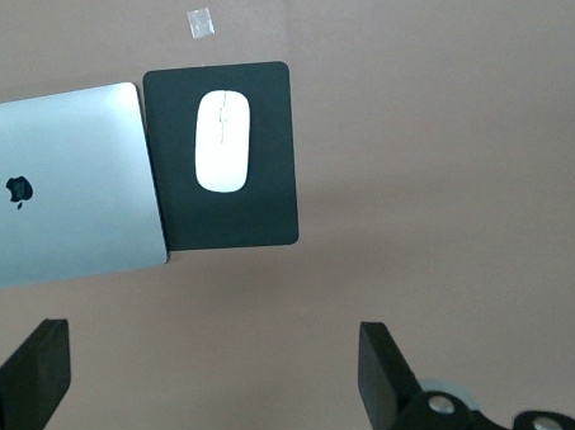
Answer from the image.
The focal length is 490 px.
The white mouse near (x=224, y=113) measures 6cm across.
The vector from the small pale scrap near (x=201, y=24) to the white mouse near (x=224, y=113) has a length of 10cm.
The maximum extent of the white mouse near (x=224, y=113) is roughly 11cm.
